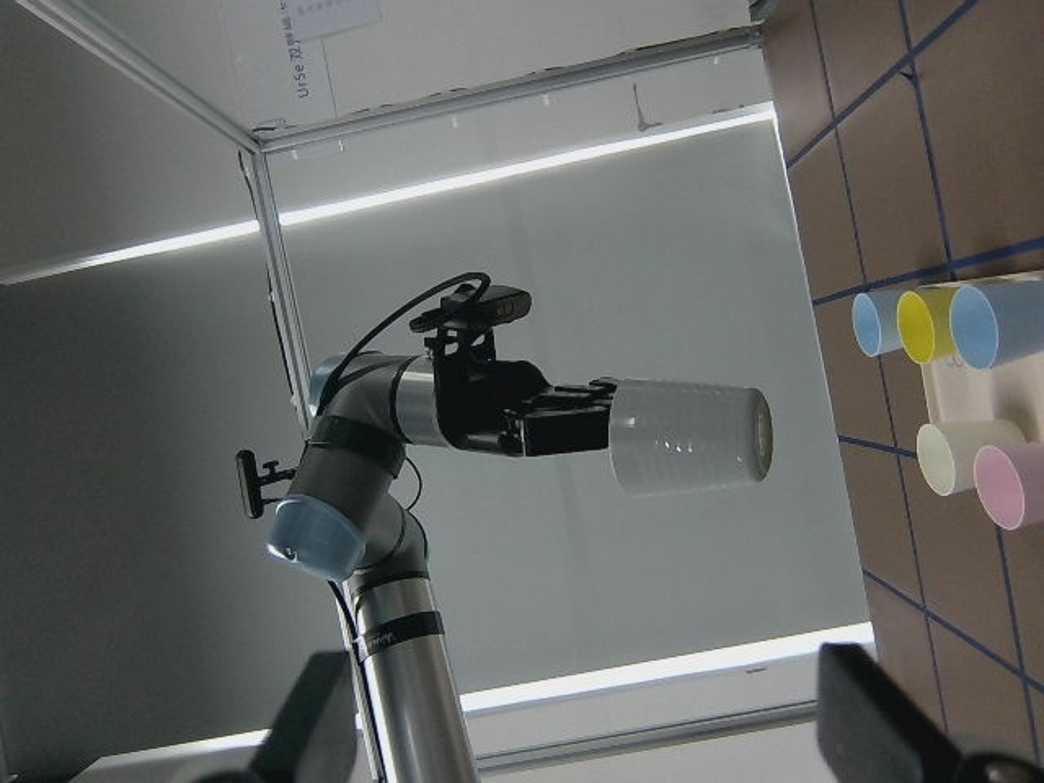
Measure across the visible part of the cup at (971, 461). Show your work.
True size ≈ 6.5 cm
Edges: (968, 421), (973, 484)
Apparent size = sqrt((973 - 968)^2 + (484 - 421)^2) = 63 px
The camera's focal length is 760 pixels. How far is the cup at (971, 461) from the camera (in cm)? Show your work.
Distance from the camera = focal length * true size / apparent size = 760 * 6.5 / 63 = 78.4 cm
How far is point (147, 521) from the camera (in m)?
2.63
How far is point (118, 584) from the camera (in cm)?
264.9
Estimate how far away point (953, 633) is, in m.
1.02
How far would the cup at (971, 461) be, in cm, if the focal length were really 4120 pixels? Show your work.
Distance from the camera = focal length * true size / apparent size = 4120 * 6.5 / 63 = 425.1 cm
